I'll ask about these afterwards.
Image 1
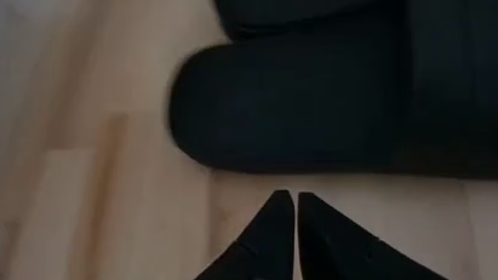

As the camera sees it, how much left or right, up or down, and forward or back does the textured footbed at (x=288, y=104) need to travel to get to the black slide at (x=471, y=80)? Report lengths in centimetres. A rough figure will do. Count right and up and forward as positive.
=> +8, +1, -5
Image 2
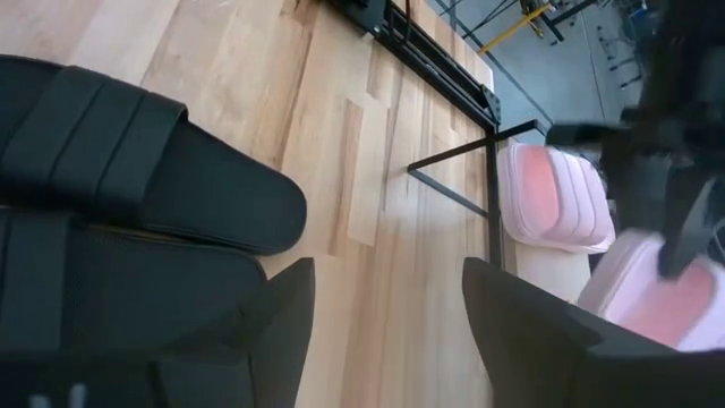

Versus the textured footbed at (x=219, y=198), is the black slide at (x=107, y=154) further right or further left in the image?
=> left
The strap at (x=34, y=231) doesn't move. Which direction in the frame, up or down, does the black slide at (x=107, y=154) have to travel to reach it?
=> down
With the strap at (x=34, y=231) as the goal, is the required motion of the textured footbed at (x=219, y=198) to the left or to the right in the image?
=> left
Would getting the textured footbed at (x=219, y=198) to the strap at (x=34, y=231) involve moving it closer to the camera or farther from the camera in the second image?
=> closer
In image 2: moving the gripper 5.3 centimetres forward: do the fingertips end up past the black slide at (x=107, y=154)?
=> No
